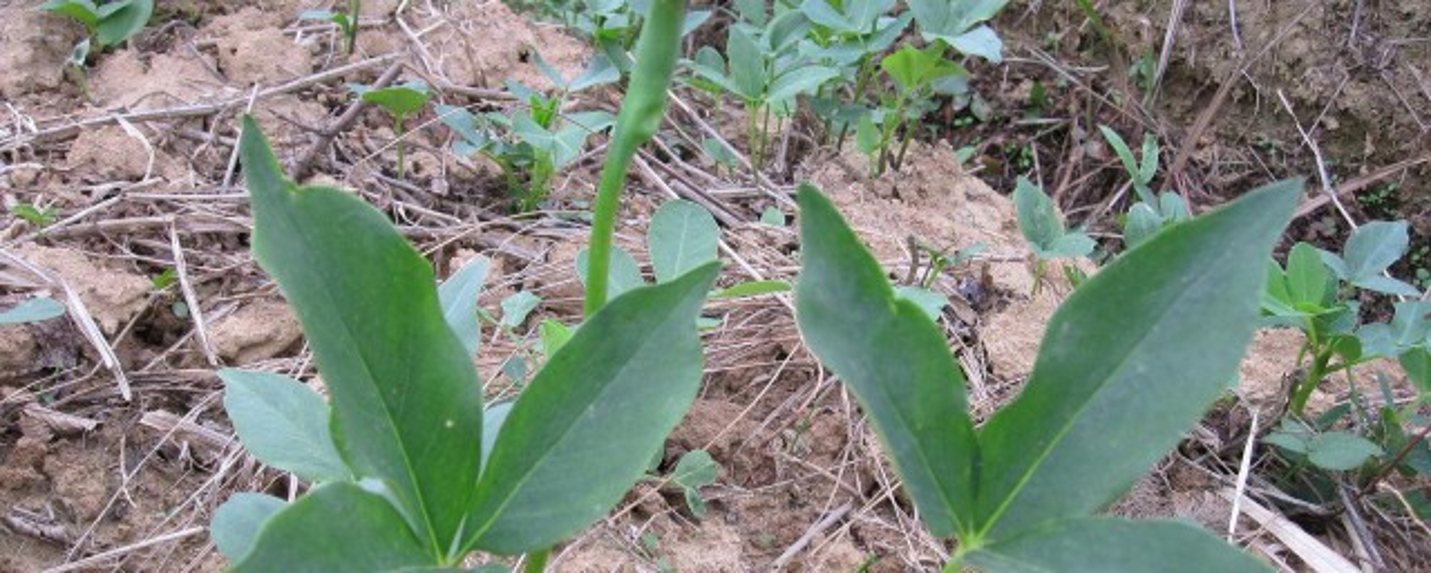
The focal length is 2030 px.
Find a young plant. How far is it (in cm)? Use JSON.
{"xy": [1338, 305], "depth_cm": 80.3}
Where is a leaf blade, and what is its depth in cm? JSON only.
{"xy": [1141, 339], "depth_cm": 53.6}
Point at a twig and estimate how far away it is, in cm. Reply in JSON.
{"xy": [338, 126], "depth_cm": 96.7}
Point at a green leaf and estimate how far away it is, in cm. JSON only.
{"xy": [374, 341], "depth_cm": 53.8}
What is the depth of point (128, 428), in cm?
79.3
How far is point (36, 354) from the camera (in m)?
0.810
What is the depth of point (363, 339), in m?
0.538
